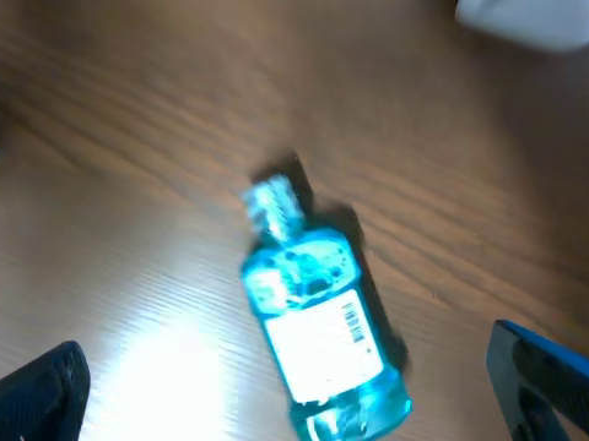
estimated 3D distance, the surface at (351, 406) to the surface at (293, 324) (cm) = 6
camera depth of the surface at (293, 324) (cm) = 24
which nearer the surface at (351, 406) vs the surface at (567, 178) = surface at (351, 406)
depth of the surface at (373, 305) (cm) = 28
